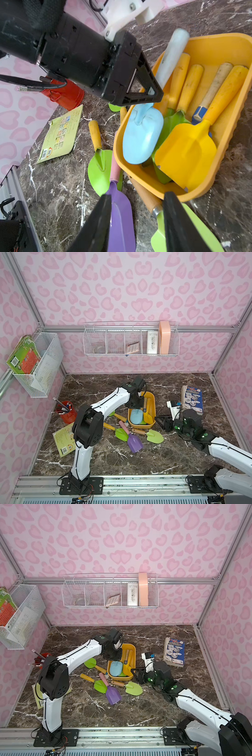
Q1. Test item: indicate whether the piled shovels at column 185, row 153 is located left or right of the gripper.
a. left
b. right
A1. b

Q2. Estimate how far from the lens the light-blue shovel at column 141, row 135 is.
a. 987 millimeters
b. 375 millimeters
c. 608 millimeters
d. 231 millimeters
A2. d

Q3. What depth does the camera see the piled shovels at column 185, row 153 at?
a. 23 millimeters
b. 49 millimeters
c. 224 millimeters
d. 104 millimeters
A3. c

